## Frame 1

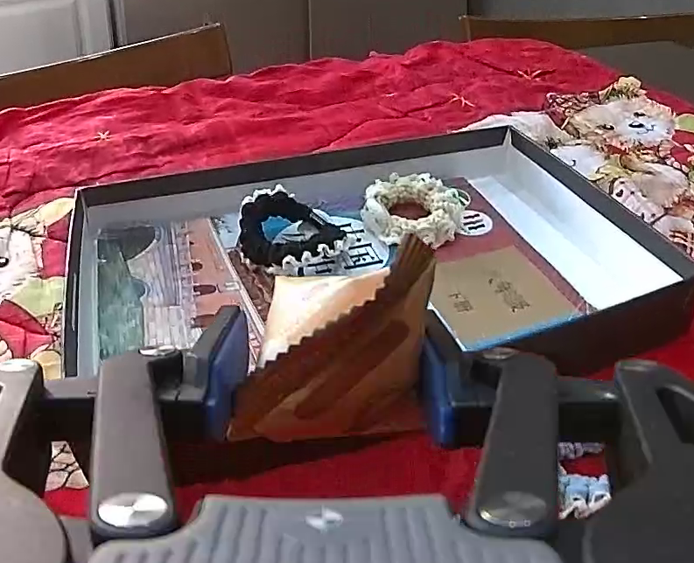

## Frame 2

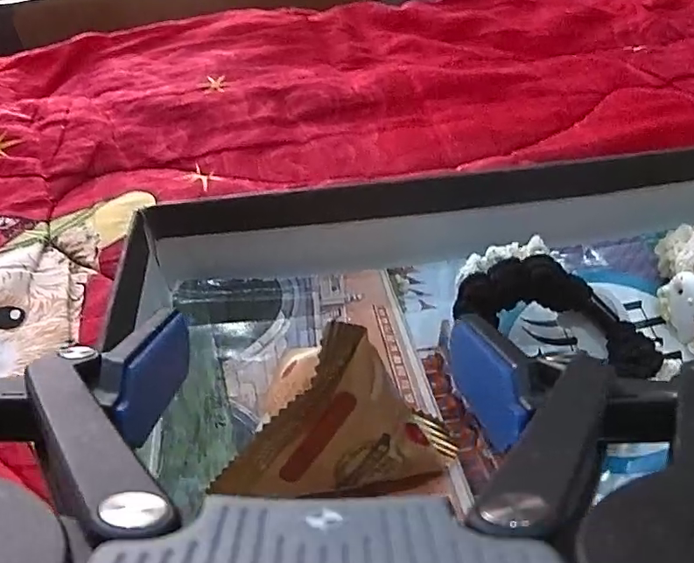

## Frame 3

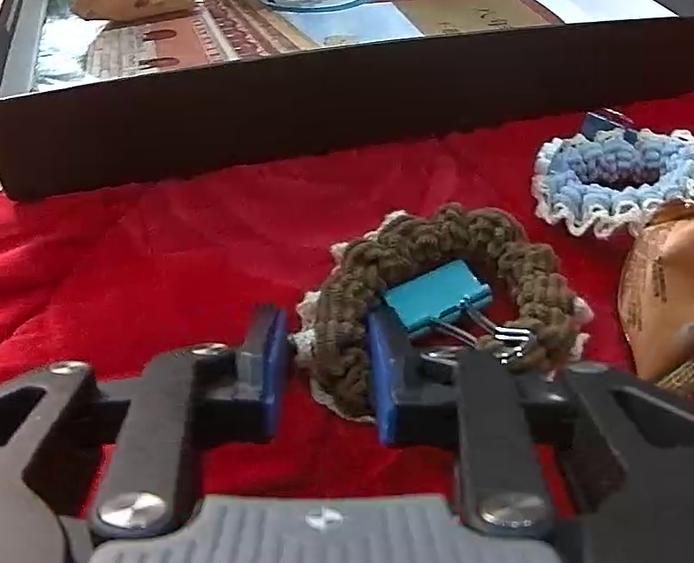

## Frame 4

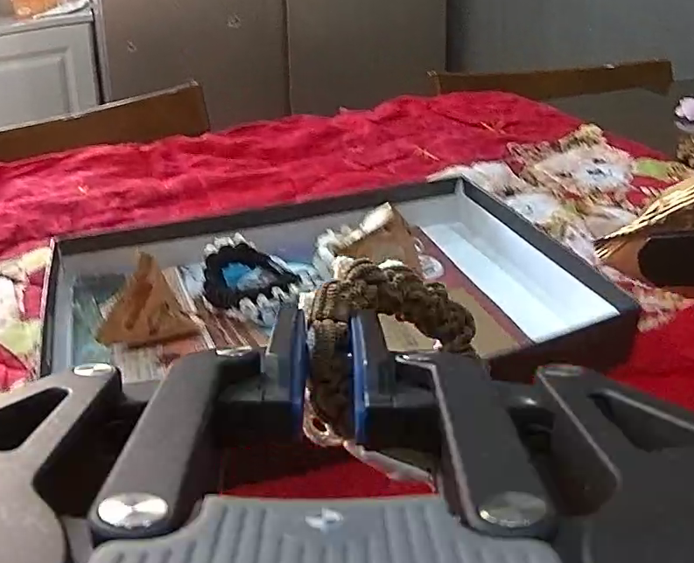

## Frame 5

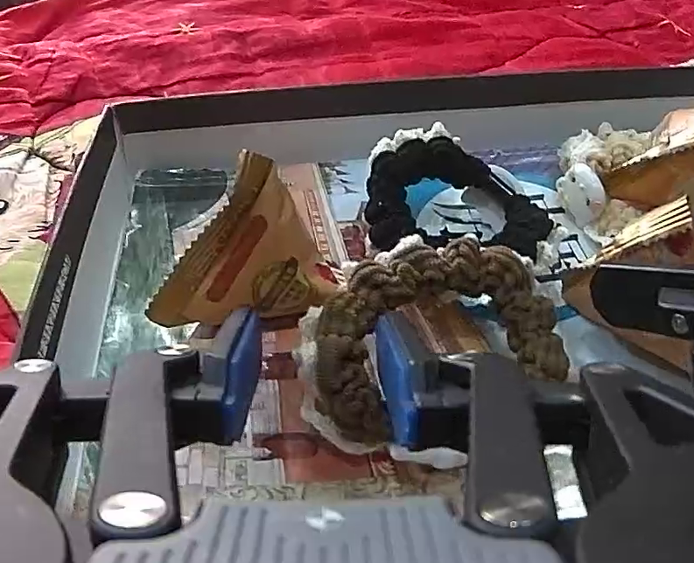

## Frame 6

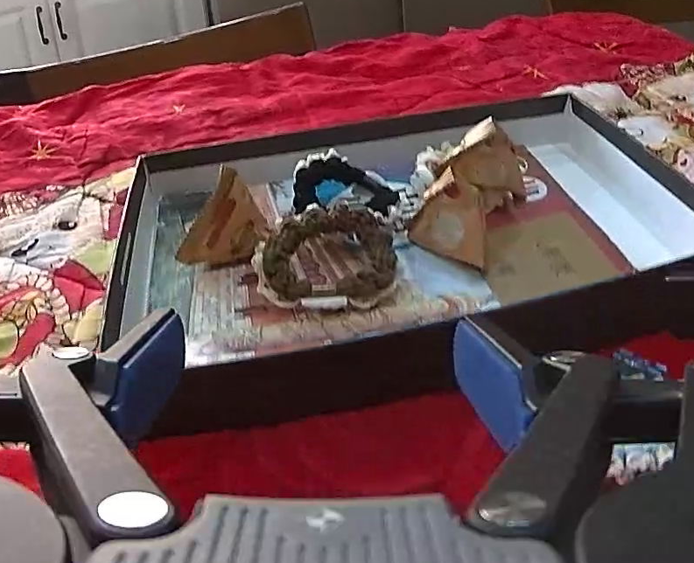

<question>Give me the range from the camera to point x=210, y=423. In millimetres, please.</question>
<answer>275 mm</answer>
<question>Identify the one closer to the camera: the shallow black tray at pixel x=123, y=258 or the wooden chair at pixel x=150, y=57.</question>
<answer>the shallow black tray</answer>
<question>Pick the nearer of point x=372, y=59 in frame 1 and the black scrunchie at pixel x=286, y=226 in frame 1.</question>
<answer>the black scrunchie at pixel x=286, y=226 in frame 1</answer>
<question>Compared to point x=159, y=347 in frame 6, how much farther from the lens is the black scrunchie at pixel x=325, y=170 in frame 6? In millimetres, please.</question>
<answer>264 mm</answer>
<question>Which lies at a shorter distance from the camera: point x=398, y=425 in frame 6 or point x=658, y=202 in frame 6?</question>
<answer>point x=398, y=425 in frame 6</answer>
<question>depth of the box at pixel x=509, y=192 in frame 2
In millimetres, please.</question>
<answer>230 mm</answer>
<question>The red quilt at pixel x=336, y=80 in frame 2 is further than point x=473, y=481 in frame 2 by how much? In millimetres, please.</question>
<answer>177 mm</answer>
